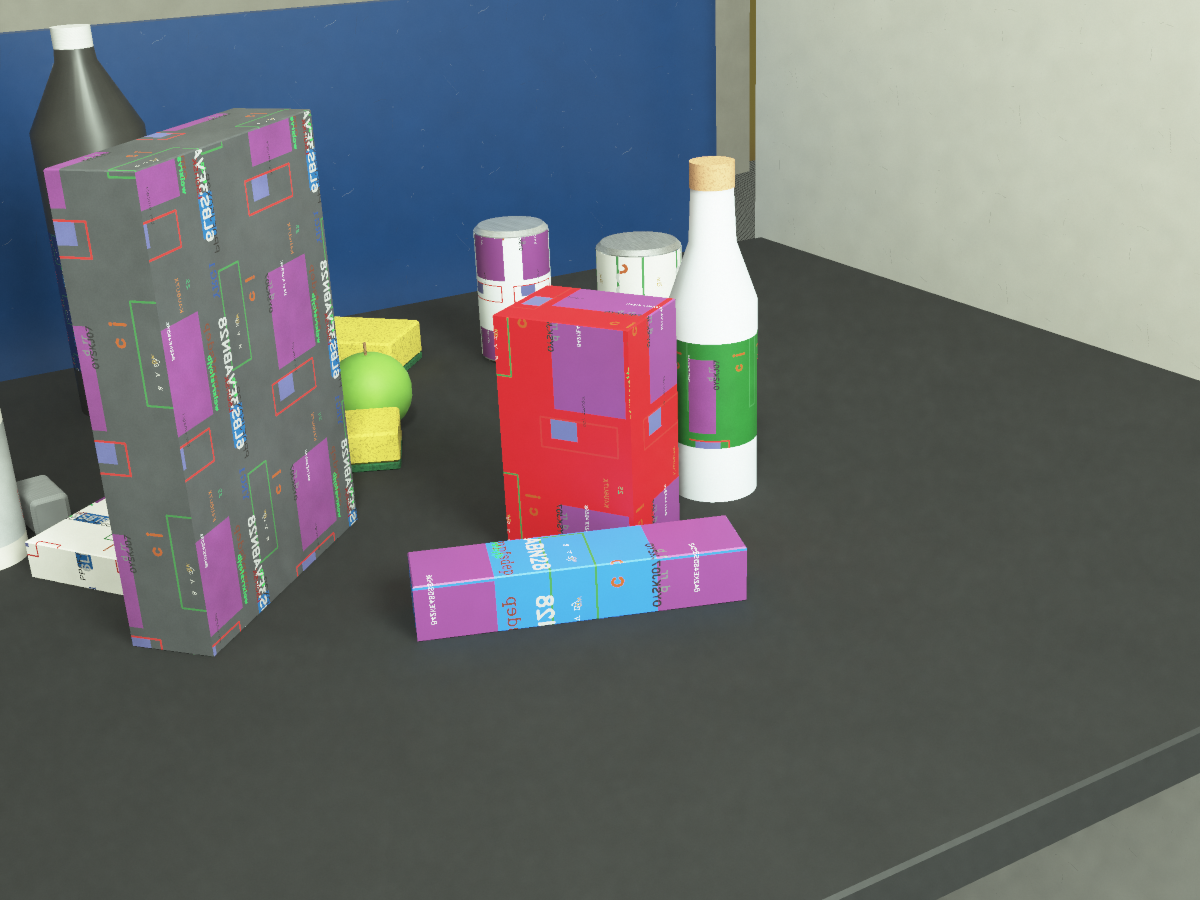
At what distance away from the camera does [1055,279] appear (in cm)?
128.1

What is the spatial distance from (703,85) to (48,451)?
0.916 meters

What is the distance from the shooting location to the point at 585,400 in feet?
2.806

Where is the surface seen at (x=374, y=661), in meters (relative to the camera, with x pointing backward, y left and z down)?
(-0.804, 0.128, 0.120)

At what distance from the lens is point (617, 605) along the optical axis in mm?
837

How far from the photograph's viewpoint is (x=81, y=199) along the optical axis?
72.2 centimetres

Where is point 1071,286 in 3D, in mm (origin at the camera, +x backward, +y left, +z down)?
(-1266, -421, -146)

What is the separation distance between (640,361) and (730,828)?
0.985 ft

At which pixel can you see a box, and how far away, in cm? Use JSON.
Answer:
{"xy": [587, 411], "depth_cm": 85.8}

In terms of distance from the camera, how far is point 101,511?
37.21 inches

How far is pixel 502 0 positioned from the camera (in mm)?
1536

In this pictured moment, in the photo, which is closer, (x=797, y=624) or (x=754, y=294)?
(x=797, y=624)

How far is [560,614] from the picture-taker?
832 mm

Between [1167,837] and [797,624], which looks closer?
[797,624]

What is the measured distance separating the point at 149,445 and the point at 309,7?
0.808 metres

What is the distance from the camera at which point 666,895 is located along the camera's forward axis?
0.613 metres

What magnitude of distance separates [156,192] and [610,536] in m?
0.325

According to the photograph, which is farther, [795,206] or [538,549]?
[795,206]
